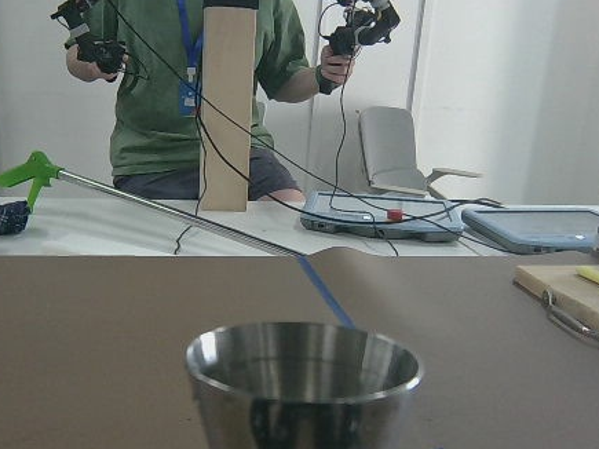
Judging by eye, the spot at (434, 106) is 279.0 centimetres from the camera.
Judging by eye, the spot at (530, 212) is 135.4 centimetres from the camera.
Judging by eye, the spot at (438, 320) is 57.6 centimetres from the camera.
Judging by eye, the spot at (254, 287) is 61.9 centimetres from the camera.
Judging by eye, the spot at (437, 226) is 118.3 centimetres from the camera.
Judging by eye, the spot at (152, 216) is 121.5 centimetres from the camera.
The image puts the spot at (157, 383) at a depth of 42.8 centimetres.
